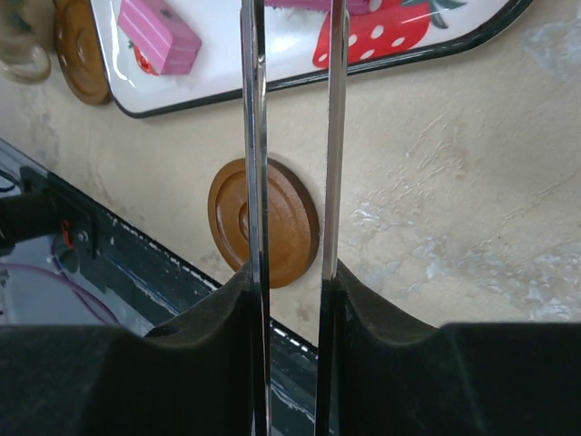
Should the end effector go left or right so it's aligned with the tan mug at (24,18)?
left
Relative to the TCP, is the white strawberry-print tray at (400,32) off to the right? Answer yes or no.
yes
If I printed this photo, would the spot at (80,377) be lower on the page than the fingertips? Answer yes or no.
yes
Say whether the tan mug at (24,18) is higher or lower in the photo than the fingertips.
higher
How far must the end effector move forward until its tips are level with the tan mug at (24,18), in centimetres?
29.4 centimetres
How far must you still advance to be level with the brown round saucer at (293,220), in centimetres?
8.7 centimetres
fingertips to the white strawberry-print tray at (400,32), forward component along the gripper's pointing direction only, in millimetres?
122 millimetres
